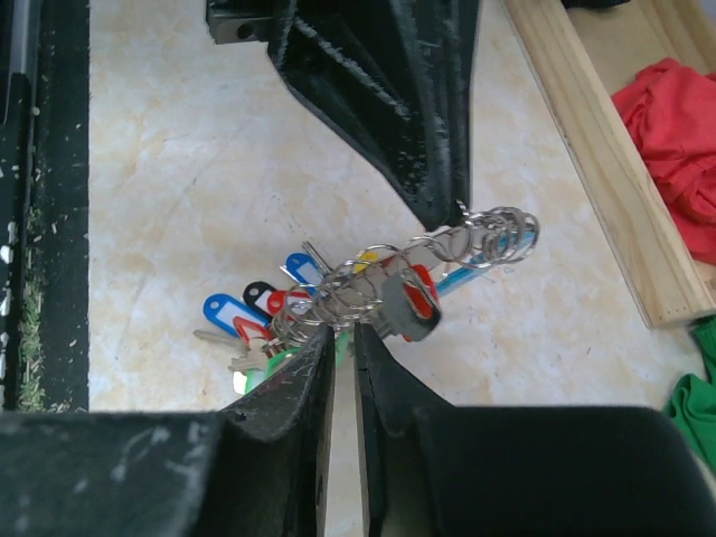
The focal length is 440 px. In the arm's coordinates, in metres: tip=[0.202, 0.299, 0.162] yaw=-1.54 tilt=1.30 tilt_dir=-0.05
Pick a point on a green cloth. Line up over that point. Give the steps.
Green cloth: at (687, 416)
Going straight down, the gripper lands at: (286, 396)
Offset right in the picture ≈ -0.002 m
Offset up in the picture ≈ -0.039 m
Picture right, in the arm's axes = (cos(yaw), sin(yaw)) = (cos(-1.54), sin(-1.54)) = (0.031, -1.000)
Picture up, in the arm's axes = (-sin(yaw), cos(yaw)) = (1.000, 0.031)
Move = offset right × picture right + offset up × picture up = -0.002 × (0.031, -1.000) + (-0.039) × (1.000, 0.031) = (-0.039, 0.001) m
Goal = tip + move = (0.202, 0.299) + (-0.039, 0.001) = (0.163, 0.300) m
Distance to move = √((-0.039)² + 0.001²) = 0.039 m
Already lined up (within 0.02 m)? 0.039 ≥ 0.02, so no
